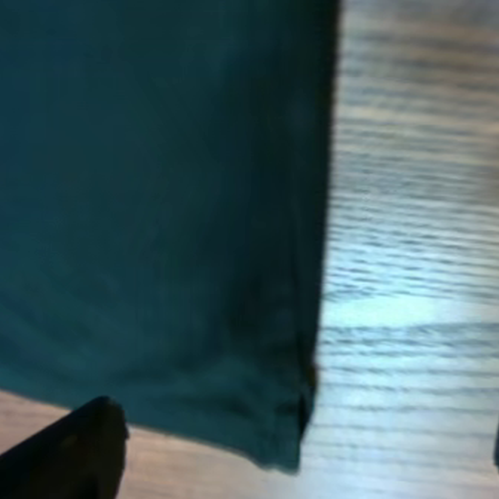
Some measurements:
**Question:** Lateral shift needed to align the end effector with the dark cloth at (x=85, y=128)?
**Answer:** left 66 mm

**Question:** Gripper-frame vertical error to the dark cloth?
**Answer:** up 45 mm

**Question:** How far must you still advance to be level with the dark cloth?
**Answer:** approximately 70 mm

